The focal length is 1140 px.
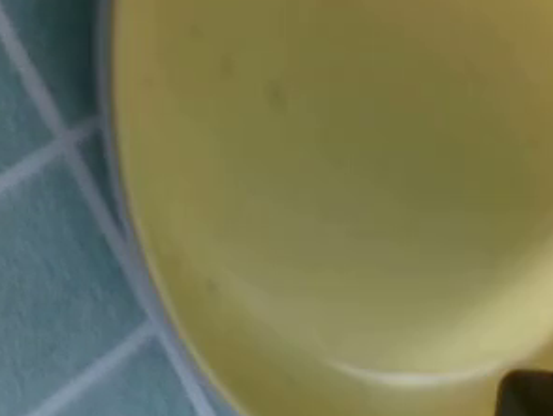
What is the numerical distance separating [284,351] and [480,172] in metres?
0.063

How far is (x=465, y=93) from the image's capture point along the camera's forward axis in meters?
0.257

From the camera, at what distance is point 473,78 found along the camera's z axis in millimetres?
257

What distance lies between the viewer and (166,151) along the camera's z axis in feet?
0.708

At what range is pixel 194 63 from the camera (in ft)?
0.711

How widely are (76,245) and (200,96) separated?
0.042 metres

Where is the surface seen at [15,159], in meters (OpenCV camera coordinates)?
(-0.051, -0.010, 0.221)

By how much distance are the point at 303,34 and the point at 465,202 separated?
0.204ft

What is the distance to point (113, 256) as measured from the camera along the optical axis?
0.241m

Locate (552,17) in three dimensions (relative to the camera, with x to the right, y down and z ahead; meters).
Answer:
(0.062, -0.043, 0.265)

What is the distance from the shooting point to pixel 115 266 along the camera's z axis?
0.792 feet

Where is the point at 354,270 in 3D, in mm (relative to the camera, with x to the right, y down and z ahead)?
(17, 14, 253)

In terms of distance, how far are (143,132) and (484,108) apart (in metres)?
0.087

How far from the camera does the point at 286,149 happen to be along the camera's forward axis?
23.4 cm

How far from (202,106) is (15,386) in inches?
2.79

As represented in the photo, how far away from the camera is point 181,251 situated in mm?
220

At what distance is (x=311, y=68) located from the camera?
232 millimetres
